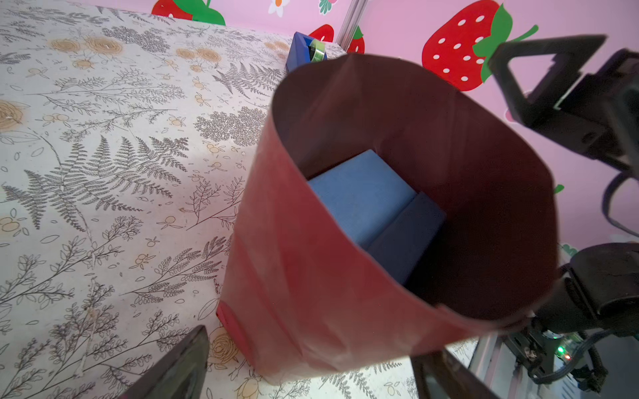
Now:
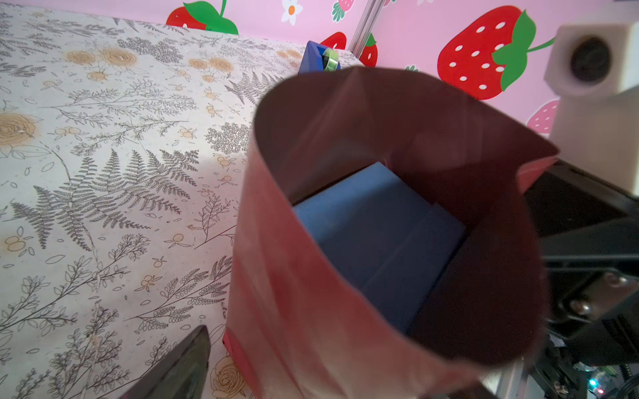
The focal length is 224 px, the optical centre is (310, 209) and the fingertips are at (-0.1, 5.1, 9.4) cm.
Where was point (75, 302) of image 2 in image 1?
[71, 278]
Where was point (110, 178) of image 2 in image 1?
[101, 163]
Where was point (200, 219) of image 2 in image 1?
[191, 203]
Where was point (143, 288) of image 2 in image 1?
[137, 265]
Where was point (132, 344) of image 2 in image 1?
[129, 316]
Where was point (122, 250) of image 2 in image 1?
[115, 231]
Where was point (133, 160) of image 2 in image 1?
[123, 146]
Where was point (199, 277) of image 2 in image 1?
[192, 256]
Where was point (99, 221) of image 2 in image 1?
[91, 204]
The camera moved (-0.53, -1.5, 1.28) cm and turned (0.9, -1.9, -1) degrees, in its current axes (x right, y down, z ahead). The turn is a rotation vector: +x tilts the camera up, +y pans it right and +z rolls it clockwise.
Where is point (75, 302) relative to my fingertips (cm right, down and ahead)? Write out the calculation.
In image 1: (71, 278)
Lens distortion: small
Without the rotation = (71, 278) rotated by (-0.9, 1.9, 1) degrees = (84, 275)
Shift in y = 275 - 302 = -27 px
Pixels from centre = 275 - 209 = 66 px
Depth = (focal length · move down - pixels from centre · move ahead) / shift = (224 · (-1.5) - 66 · 1.28) / (-27) = (-336 - 84.48) / (-27) = -420.48 / (-27) = 15.6 cm
Right of the camera ≈ -16.5 cm
Down from the camera ≈ 6.0 cm
Offset = (right, down, depth) - fingertips = (-16.5, 6.0, 15.6) - (-0.1, 5.1, 9.4) = (-16.4, 0.9, 6.2) cm
Between the fingers? no
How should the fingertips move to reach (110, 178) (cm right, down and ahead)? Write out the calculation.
In image 1: (101, 163)
Lens distortion: small, but non-square pixels can throw off triangulation
Estimated depth ≈ 22.5 cm
Right of the camera = (x - centre x) · depth / focal length = (110 - 310) · 22.5 / 224 = -20.1 cm
Down from the camera = (y - centre y) · depth / focal length = (178 - 209) · 22.5 / 224 = -3.1 cm
Offset = (right, down, depth) - fingertips = (-20.1, -3.1, 22.5) - (-0.1, 5.1, 9.4) = (-20.0, -8.2, 13.1) cm
Between the fingers? no
